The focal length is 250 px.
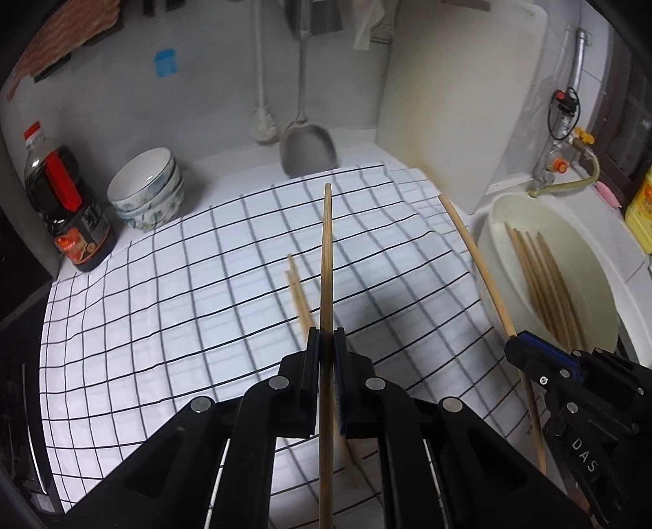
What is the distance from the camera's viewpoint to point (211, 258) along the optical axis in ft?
0.96

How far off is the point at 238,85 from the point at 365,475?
520 mm

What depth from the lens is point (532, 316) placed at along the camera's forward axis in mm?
174

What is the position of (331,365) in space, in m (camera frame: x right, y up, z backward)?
(0.003, -0.045, -0.114)

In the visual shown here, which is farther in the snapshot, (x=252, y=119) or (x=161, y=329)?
(x=252, y=119)

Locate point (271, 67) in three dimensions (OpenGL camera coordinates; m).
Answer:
(-0.087, 0.325, -0.291)

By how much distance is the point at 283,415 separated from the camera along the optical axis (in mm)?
68

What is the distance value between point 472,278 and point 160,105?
1.699 ft

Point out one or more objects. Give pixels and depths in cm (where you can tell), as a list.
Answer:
- checked cloth (183, 318): 24.4 cm
- dark sauce bottle (65, 204)
- white cutting board (461, 102): 28.2 cm
- metal spatula (306, 147): 35.0 cm
- yellow bottle (642, 208)
- wooden chopstick (327, 252): 15.2 cm

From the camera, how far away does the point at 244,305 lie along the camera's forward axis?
0.26 metres

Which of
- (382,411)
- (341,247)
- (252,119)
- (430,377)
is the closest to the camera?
(382,411)

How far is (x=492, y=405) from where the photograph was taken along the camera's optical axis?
19.5 centimetres

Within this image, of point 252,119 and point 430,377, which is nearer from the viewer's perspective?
point 430,377

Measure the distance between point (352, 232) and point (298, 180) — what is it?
11.7cm

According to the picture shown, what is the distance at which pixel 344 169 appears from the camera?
1.227 feet

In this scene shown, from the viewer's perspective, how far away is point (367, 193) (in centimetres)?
37.1

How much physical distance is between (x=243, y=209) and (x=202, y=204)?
0.10 meters

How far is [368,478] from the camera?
16.0 cm
